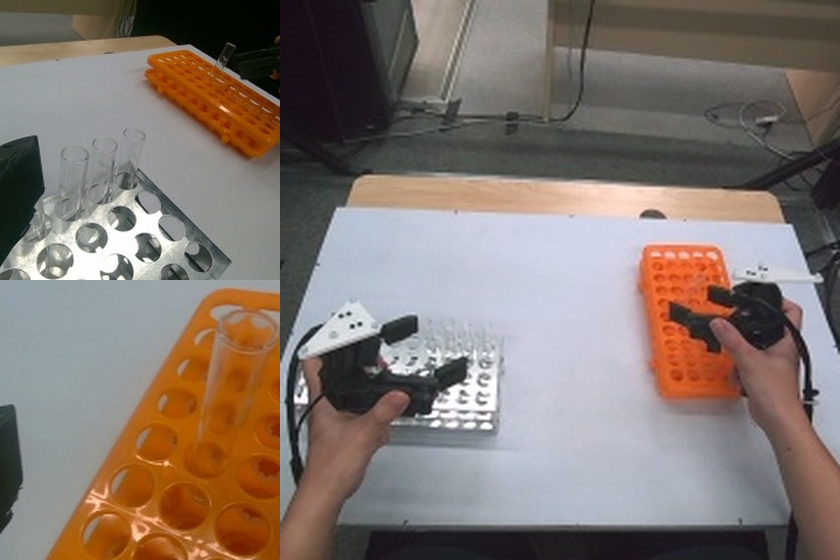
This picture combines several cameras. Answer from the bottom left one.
Operator: The point at (167, 387) and the point at (234, 498): which is further from the camera?
Robot: the point at (167, 387)
Operator: Could you estimate how far the point at (156, 468) is from the camera? Use centimeters.
Robot: 14.7 centimeters
Operator: What's the camera's distance to the point at (22, 554)? Use centimeters.
Robot: 18.6 centimeters
Operator: How far is the point at (169, 411) from me, looking through this camera? Use centimeters.
Robot: 16.8 centimeters
